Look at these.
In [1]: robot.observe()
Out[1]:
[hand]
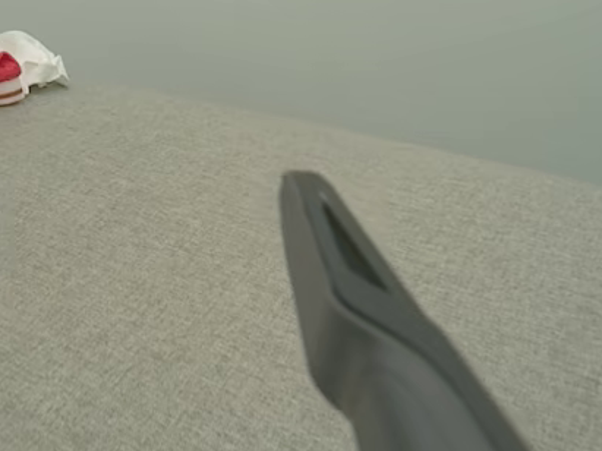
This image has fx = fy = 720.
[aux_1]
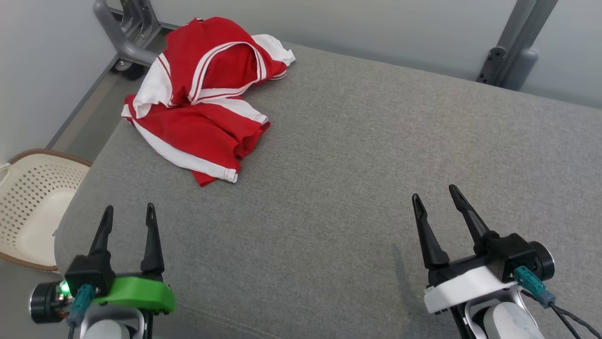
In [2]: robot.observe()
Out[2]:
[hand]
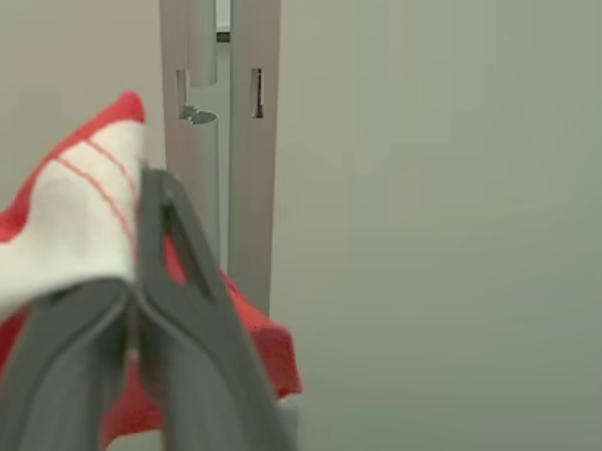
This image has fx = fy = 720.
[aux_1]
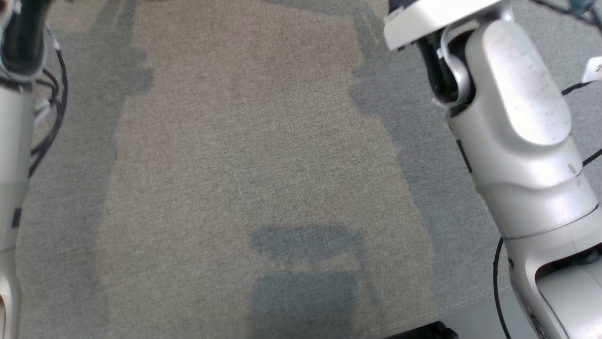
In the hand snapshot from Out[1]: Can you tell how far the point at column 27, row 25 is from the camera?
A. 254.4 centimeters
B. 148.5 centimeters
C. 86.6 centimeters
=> C. 86.6 centimeters
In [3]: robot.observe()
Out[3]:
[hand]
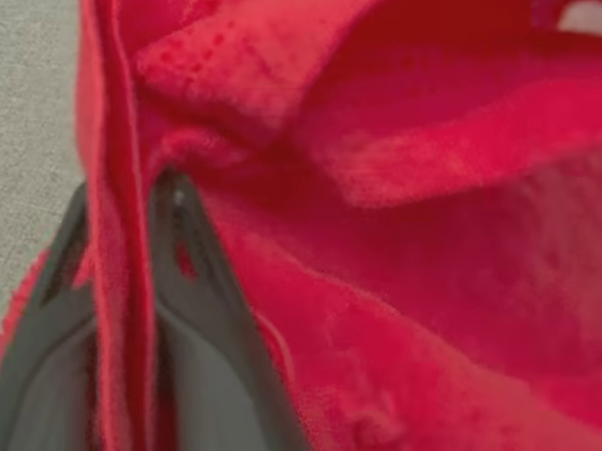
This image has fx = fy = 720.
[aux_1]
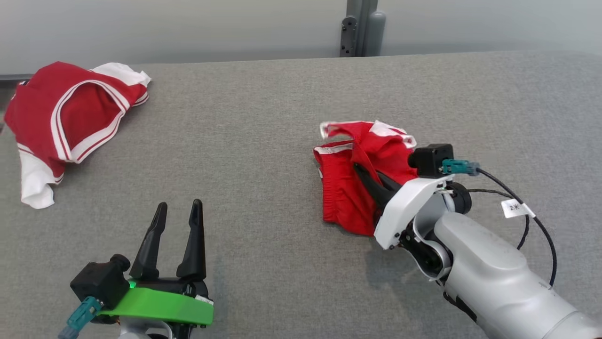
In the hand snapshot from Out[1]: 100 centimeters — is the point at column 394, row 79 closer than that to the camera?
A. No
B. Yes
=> B. Yes
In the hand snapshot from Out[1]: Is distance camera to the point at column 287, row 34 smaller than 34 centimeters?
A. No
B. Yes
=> A. No
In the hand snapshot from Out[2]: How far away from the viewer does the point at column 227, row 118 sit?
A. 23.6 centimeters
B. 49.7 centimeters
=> B. 49.7 centimeters
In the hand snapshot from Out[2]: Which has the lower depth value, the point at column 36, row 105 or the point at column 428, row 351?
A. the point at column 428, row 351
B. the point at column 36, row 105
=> B. the point at column 36, row 105
